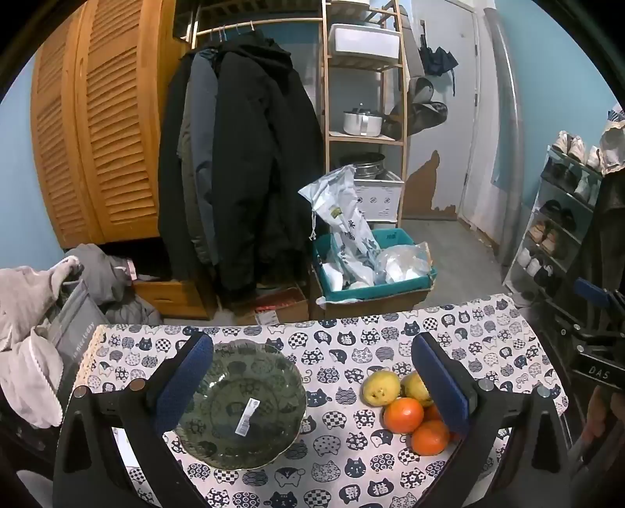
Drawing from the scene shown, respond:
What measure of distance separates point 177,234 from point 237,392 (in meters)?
0.473

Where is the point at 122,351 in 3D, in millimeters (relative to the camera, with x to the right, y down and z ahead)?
(-439, 206, 404)

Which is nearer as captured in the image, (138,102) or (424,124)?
(138,102)

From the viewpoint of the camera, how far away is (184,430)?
0.287 meters

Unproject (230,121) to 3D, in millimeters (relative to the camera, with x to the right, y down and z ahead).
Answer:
(-197, -348, 489)

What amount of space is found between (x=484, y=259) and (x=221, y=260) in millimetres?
1623

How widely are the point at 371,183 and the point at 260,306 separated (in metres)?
0.606

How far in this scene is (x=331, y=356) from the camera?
428mm

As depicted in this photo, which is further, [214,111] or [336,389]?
[214,111]

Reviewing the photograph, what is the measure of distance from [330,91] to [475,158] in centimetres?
135.1

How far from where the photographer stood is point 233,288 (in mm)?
675

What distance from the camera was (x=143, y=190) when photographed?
1.991ft

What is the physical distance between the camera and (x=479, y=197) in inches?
59.57

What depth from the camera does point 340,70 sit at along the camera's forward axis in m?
0.793

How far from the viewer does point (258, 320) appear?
0.806 meters

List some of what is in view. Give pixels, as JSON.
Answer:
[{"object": "scalloped green glass bowl", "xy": [242, 403]}]

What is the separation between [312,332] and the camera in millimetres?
468

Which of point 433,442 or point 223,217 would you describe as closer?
point 433,442
